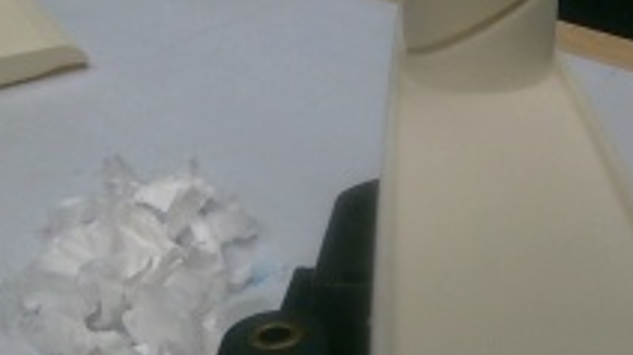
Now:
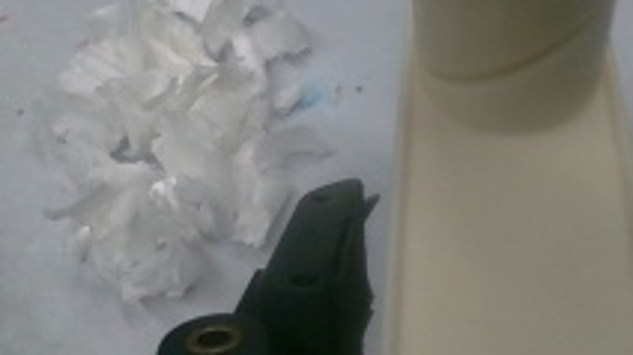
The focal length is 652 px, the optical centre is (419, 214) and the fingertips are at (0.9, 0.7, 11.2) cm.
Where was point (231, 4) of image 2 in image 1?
[190, 197]
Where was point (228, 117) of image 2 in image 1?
[197, 291]
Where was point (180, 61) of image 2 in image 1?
[148, 244]
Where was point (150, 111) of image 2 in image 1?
[130, 286]
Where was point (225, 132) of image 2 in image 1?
[197, 303]
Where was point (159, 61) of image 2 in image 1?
[127, 244]
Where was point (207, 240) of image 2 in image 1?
out of view
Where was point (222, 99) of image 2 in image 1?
[191, 276]
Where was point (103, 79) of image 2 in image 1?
[83, 259]
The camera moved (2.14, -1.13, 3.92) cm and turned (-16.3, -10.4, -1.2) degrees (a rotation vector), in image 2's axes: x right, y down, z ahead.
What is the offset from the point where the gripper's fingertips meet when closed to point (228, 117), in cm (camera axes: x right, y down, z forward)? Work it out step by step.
In image 1: (197, 291)
Lens distortion: small
Without the rotation = (197, 291) rotated by (16.3, 10.4, 1.2) degrees = (323, 101)
Shift in x = 323 - 228 = 95 px
Pixels from centre = 323 - 419 = -96 px
Depth = (focal length · move right - pixels from centre · move ahead) / shift = (652 · 2.14 - (-96) · 3.92) / 95 = (1395.28 - (-376.32)) / 95 = 1771.6 / 95 = 18.6 cm
Right of the camera = (x - centre x) · depth / focal length = (228 - 419) · 18.6 / 652 = -5.4 cm
Down from the camera = (y - centre y) · depth / focal length = (117 - 214) · 18.6 / 652 = -2.8 cm
Offset = (right, down, depth) - fingertips = (-5.4, -2.8, 18.6) - (0.9, 0.7, 11.2) = (-6.3, -3.5, 7.4) cm
If I closed now, would that point be between the fingertips? no
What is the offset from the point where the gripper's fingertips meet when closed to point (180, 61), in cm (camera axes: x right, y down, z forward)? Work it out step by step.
In image 1: (148, 244)
Lens distortion: small
Without the rotation = (148, 244) rotated by (16.3, 10.4, 1.2) degrees = (275, 54)
Shift in x = 275 - 180 = 95 px
Pixels from centre = 275 - 419 = -144 px
Depth = (focal length · move right - pixels from centre · move ahead) / shift = (652 · 2.14 - (-144) · 3.92) / 95 = (1395.28 - (-564.48)) / 95 = 1959.76 / 95 = 20.6 cm
Right of the camera = (x - centre x) · depth / focal length = (180 - 419) · 20.6 / 652 = -7.6 cm
Down from the camera = (y - centre y) · depth / focal length = (61 - 214) · 20.6 / 652 = -4.8 cm
Offset = (right, down, depth) - fingertips = (-7.6, -4.8, 20.6) - (0.9, 0.7, 11.2) = (-8.5, -5.5, 9.4) cm
If I closed now, would that point be between the fingertips? no
